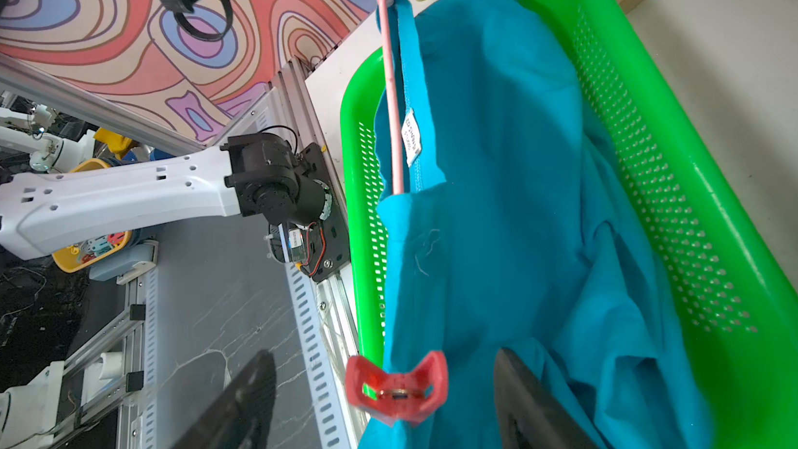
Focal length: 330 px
the green basket located at (741, 244) lateral side relative to the gripper: Right.
lateral correction for the turquoise t-shirt located at (515, 193): Right.
Vertical direction from the gripper's centerline to the red clothespin located at (396, 389) in wrist view: Down.
the green basket located at (741, 244) along-axis offset from the fingertips: 8.5 centimeters.
tool tip to the turquoise t-shirt located at (515, 193) along axis: 19.2 centimeters.
